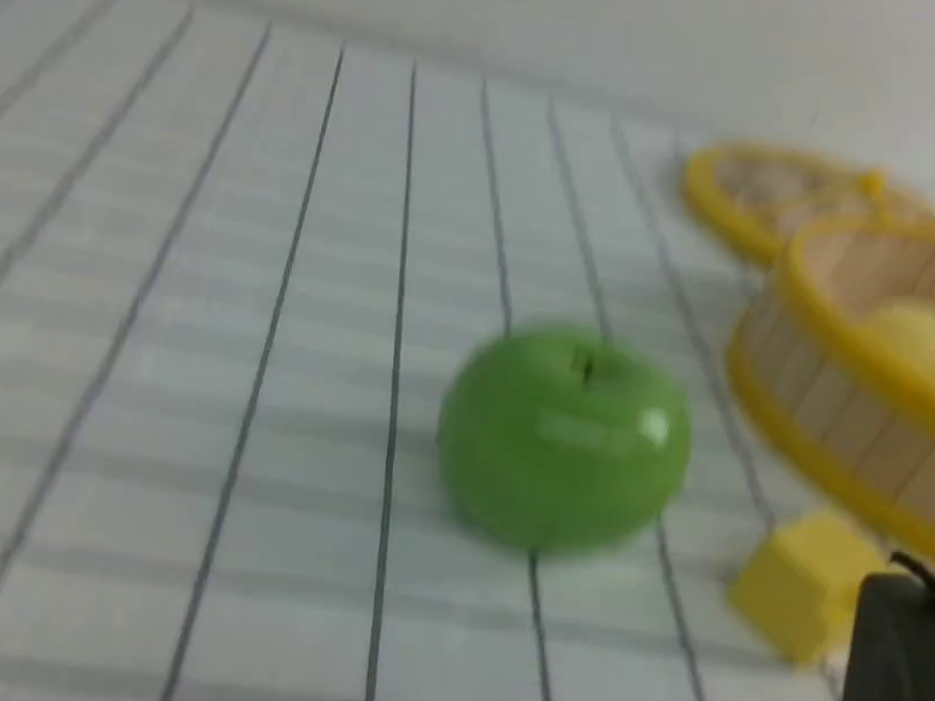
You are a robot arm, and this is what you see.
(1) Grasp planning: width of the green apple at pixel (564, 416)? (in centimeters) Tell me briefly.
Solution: The green apple at pixel (564, 416) measures 7.6 cm across.
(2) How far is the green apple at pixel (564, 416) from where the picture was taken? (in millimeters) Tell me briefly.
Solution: The green apple at pixel (564, 416) appears at a camera distance of 294 mm.
